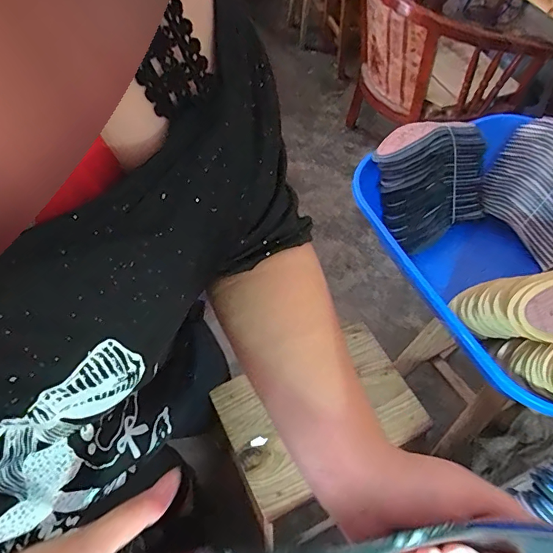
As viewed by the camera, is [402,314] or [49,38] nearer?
[49,38]

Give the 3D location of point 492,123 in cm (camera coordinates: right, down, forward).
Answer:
(46.7, -32.8, 93.4)

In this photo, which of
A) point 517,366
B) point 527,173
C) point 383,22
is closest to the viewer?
point 517,366

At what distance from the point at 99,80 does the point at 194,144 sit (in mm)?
47

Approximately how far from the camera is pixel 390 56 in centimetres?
152.4

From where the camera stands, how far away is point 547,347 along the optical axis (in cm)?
59.8

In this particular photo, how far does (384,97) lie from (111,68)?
1.701m

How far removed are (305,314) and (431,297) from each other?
0.417m

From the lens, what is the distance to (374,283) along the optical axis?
162.7 centimetres

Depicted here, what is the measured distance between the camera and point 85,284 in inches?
8.09

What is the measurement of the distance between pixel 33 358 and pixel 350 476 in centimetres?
18.7

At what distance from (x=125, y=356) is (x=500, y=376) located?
1.784ft

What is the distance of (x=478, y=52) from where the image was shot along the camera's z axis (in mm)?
1555

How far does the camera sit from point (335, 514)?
272 mm

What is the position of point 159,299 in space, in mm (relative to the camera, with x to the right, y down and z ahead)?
(-64, 13, 245)

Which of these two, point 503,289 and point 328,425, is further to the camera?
point 503,289

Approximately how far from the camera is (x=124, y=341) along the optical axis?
0.231 m

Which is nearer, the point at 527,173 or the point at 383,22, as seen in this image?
the point at 527,173

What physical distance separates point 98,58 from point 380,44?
5.266ft

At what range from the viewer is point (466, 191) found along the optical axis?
0.919 metres

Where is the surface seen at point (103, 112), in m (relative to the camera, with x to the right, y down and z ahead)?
(-0.070, -0.067, 0.188)

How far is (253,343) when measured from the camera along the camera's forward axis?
0.329m

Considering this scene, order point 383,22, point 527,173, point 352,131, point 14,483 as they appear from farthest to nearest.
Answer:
point 352,131 → point 383,22 → point 527,173 → point 14,483
